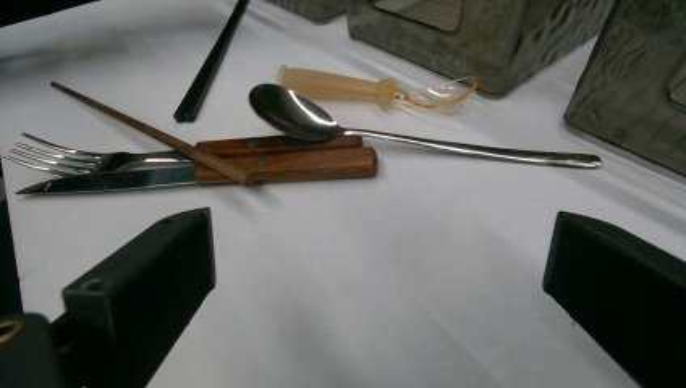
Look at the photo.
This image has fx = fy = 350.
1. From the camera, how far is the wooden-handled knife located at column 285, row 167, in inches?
Estimated at 7.2in.
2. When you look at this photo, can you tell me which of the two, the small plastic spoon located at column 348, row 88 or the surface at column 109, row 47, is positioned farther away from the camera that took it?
Looks like the surface at column 109, row 47.
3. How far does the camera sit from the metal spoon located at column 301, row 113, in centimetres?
18.9cm.
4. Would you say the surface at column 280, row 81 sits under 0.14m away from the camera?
no
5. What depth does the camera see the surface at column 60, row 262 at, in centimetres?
Roughly 16.8cm from the viewpoint.
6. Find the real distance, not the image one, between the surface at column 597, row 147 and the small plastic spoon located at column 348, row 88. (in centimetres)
~14.3cm
